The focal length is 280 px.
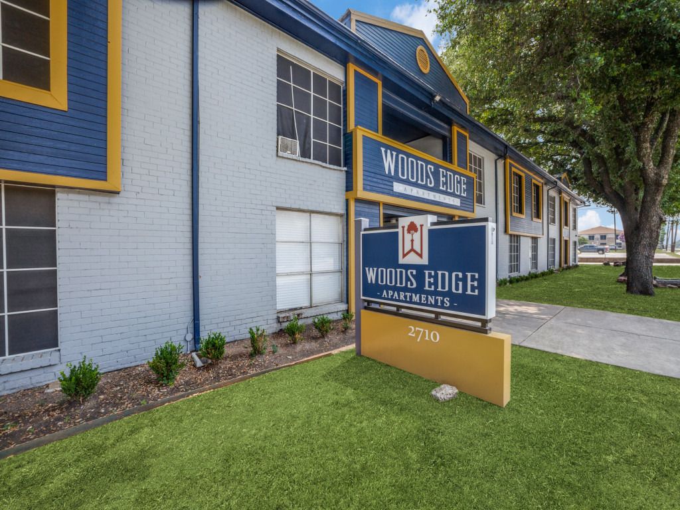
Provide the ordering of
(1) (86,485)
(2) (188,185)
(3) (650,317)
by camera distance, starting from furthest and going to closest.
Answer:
(3) (650,317), (2) (188,185), (1) (86,485)

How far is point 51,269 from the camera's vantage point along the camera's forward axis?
3.42 meters

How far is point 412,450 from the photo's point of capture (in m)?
2.27

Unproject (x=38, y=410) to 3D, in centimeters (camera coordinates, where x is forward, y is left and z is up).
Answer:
(285, 309, -160)

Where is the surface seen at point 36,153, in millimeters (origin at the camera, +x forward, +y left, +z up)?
(3189, 3484, 1169)

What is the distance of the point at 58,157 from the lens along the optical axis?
3307 mm

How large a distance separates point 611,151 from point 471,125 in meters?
5.81

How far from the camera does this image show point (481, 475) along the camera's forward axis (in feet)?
6.58

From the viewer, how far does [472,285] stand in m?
3.03

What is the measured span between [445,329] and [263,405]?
220 cm

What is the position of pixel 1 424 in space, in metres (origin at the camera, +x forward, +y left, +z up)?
(2.67, 3.24, -1.62)

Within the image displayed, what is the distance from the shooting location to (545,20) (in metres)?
7.41

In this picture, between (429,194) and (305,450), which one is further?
(429,194)

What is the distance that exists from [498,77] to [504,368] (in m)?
10.1

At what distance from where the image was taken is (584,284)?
12.3 metres

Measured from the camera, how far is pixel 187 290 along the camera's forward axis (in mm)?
4305

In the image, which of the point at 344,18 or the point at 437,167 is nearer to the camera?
the point at 344,18

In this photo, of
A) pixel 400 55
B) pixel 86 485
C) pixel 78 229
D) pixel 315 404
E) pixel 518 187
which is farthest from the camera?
pixel 518 187

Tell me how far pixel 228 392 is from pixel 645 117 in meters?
13.8

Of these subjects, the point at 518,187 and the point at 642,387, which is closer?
the point at 642,387

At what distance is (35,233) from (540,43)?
461 inches

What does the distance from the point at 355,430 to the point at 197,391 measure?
6.44ft

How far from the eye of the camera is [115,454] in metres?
2.26
